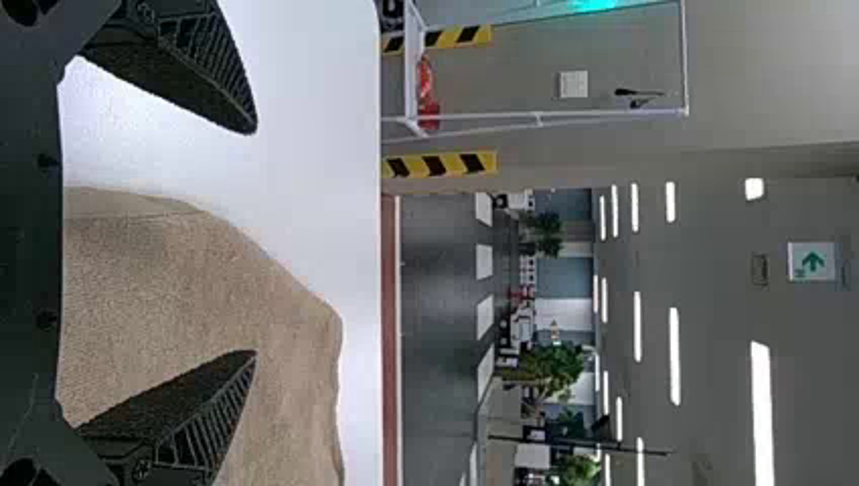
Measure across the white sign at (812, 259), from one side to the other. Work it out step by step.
Physical span ≈ 21.3 cm
Opposite edges: (812, 244), (812, 280)
Apparent span = 280 - 244 = 36 px
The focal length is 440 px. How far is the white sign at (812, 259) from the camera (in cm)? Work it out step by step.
Distance from the camera = focal length * physical span / apparent span = 440 * 21.3 / 36 = 260.3 cm
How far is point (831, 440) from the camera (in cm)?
267.8
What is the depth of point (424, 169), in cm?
222.6
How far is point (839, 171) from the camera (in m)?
2.260
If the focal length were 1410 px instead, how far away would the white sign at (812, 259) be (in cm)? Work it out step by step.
Distance from the camera = focal length * physical span / apparent span = 1410 * 21.3 / 36 = 834.2 cm
